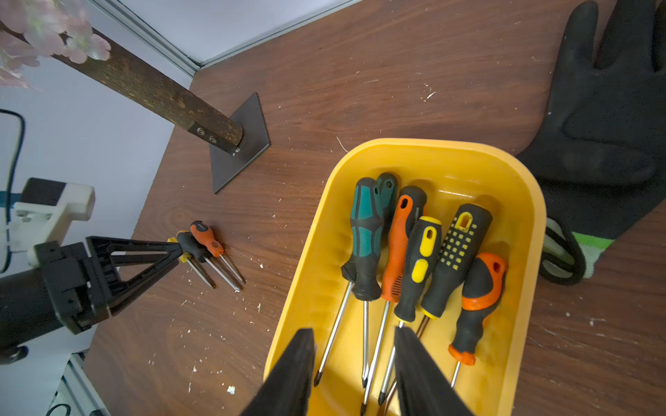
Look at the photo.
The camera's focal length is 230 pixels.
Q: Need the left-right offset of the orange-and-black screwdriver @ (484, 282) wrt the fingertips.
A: 100 mm to the right
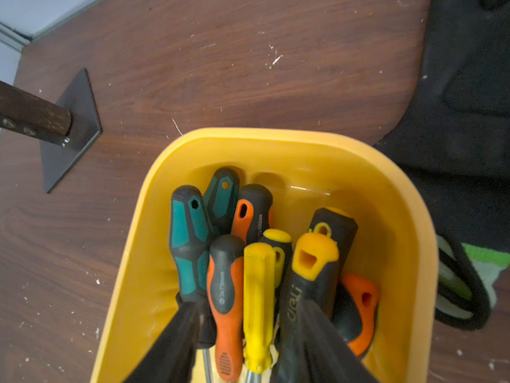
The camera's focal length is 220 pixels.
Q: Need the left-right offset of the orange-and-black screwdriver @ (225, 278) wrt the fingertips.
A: 13 mm to the left
